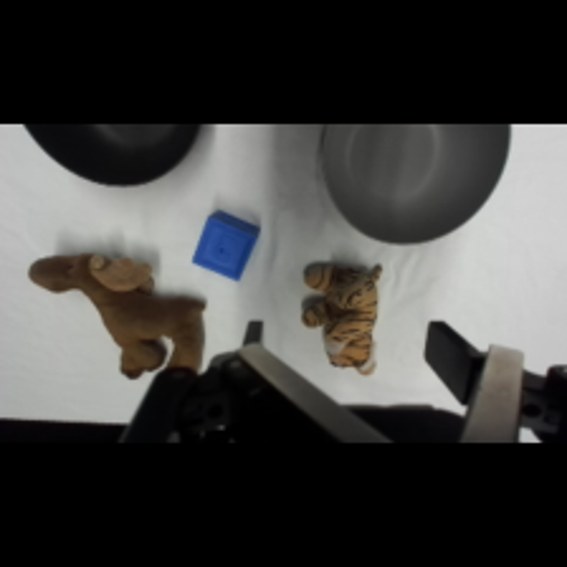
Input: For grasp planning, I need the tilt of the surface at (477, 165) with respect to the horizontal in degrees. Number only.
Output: 41
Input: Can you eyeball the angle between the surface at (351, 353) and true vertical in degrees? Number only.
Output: 86
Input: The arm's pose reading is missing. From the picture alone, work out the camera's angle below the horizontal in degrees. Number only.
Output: 71
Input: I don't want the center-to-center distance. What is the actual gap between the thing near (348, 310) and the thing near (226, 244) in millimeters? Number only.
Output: 75
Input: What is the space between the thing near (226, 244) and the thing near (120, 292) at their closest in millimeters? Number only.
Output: 50
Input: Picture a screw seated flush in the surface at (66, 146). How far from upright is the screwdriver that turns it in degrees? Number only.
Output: 67
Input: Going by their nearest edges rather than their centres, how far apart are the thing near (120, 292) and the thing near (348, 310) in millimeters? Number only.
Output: 127
